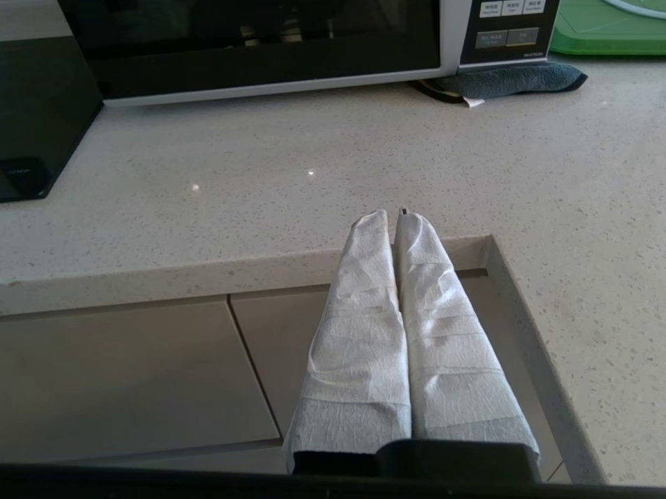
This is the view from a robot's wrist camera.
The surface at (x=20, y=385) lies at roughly 44.9 centimetres from the camera.
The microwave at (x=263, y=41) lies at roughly 45.5 centimetres from the camera.
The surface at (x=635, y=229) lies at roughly 32.9 centimetres from the camera.
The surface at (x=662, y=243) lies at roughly 31.7 centimetres from the camera.
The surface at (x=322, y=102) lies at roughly 50.6 centimetres from the camera.
